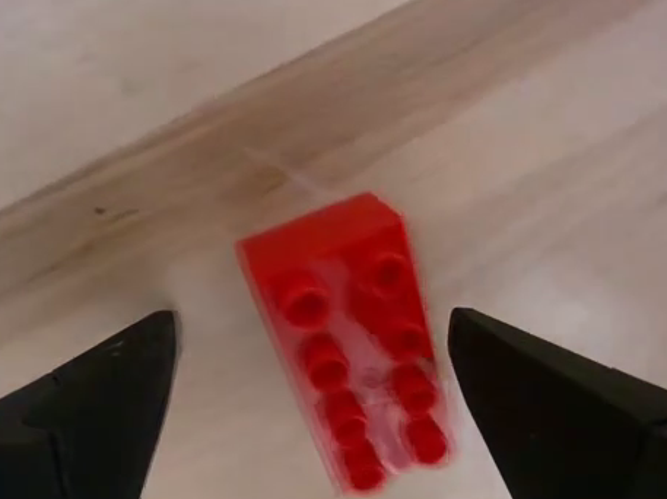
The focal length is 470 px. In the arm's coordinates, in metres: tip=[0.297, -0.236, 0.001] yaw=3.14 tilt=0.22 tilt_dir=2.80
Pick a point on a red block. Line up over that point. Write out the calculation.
Red block: pixel (349, 334)
Spot straight below the gripper: (308, 333)
Offset right in the picture ≈ 0.005 m
Offset up in the picture ≈ 0.007 m
Picture right, in the arm's axes = (cos(yaw), sin(yaw)) = (cos(3.14), sin(3.14)) = (-1.000, 0.002)
Picture up, in the arm's axes = (-sin(yaw), cos(yaw)) = (-0.002, -1.000)
Move = offset right × picture right + offset up × picture up = 0.005 × (-1.000, 0.002) + 0.007 × (-0.002, -1.000) = (-0.005, -0.007) m
Goal = tip + move = (0.297, -0.236) + (-0.005, -0.007) = (0.292, -0.243) m
Distance to move = √((-0.005)² + (-0.007)²) = 0.009 m
Lined up before the move (within 0.02 m)? 0.009 < 0.02, so yes
